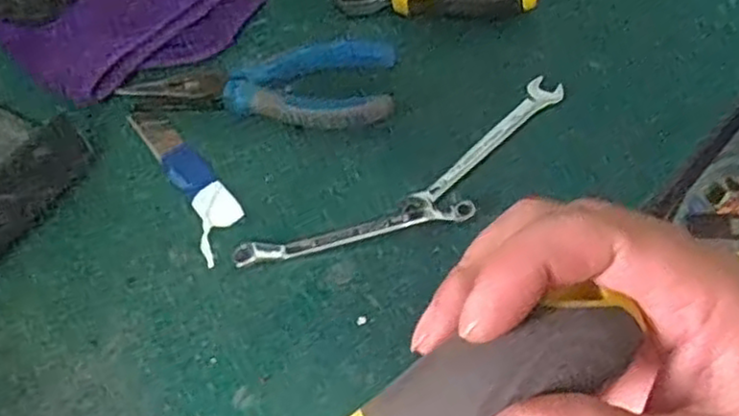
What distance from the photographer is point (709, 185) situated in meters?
1.326

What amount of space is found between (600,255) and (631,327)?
2.3 cm

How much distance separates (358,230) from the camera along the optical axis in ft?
1.216

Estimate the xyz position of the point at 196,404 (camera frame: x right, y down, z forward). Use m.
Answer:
(-0.078, 0.089, 0.338)

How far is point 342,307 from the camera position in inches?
13.86

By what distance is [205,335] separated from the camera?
14.07 inches

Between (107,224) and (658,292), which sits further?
(107,224)

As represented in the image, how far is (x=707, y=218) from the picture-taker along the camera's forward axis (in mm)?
1267

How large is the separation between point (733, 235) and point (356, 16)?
3.358ft

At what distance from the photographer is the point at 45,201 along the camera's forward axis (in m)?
0.397

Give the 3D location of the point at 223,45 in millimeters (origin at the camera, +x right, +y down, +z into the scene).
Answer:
(-89, -100, 460)

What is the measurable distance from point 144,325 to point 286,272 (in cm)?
7.2

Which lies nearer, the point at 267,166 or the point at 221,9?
the point at 267,166

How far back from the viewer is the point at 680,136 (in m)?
0.391

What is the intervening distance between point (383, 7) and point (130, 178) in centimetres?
18.3

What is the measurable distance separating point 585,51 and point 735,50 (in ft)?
0.276

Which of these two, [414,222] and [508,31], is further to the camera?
[508,31]

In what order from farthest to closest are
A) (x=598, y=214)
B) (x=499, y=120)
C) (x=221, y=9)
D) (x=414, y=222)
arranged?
(x=221, y=9) → (x=499, y=120) → (x=414, y=222) → (x=598, y=214)

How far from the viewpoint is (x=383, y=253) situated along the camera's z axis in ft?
1.199

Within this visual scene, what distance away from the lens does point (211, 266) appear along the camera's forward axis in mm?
378

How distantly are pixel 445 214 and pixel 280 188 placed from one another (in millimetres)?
91

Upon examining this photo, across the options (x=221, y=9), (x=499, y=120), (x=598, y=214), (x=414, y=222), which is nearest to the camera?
(x=598, y=214)

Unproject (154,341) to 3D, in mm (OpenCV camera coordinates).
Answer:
(-103, 64, 359)
